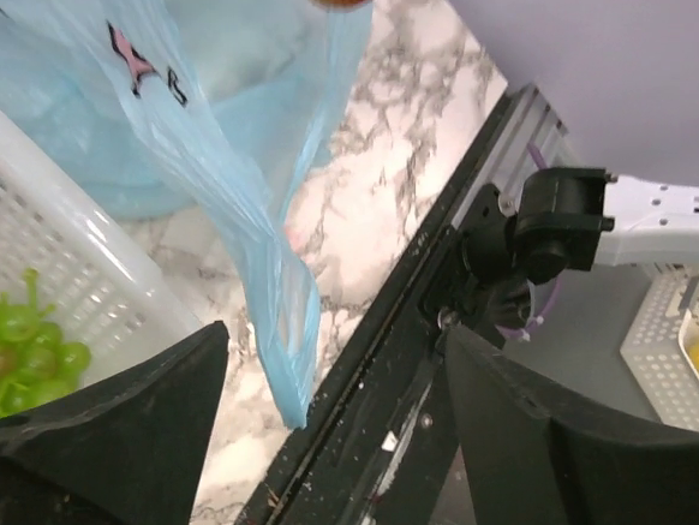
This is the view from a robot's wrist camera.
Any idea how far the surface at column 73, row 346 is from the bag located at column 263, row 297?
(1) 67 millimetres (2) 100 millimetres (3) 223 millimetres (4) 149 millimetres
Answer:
4
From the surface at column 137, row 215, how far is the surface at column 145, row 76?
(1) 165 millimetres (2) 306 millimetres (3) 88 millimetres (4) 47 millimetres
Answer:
1
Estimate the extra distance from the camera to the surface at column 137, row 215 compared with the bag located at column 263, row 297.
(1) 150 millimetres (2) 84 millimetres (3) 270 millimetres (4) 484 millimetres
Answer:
1
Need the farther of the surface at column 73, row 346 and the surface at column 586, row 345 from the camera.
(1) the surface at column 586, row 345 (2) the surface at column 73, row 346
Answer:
1
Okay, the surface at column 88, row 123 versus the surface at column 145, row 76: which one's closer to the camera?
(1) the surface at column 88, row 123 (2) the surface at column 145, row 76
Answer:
2
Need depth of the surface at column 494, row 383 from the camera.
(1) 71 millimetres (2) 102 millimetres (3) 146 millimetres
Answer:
2
